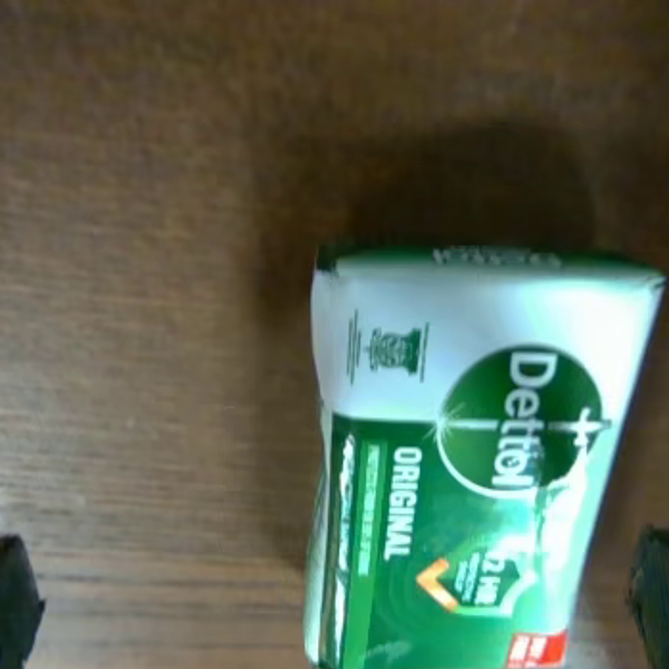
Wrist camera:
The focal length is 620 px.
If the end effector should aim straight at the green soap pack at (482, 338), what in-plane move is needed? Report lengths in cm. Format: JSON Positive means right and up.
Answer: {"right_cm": 2.3, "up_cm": 3.1}
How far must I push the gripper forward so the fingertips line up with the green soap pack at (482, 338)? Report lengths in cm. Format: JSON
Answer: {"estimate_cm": 1.7}
